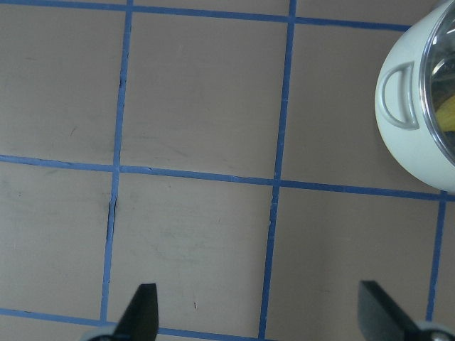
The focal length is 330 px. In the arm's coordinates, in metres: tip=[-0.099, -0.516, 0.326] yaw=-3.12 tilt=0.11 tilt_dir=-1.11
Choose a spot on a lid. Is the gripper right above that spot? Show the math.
Lid: pixel (443, 113)
Spot straight below the gripper: (248, 209)
Error right in the picture ≈ 0.233 m
Error up in the picture ≈ 0.123 m
Picture right, in the arm's axes = (cos(yaw), sin(yaw)) = (cos(-3.12), sin(-3.12)) = (-1.000, -0.022)
Picture up, in the arm's axes = (-sin(yaw), cos(yaw)) = (0.022, -1.000)
Move = error right * picture right + error up * picture up = 0.233 * (-1.000, -0.022) + 0.123 * (0.022, -1.000) = (-0.230, -0.128) m
New position = tip + move = (-0.099, -0.516) + (-0.230, -0.128) = (-0.329, -0.644) m
Distance to move = sqrt((-0.230)^2 + (-0.128)^2) = 0.263 m
Lined up (within 0.02 m)? 0.263 >= 0.02, so no
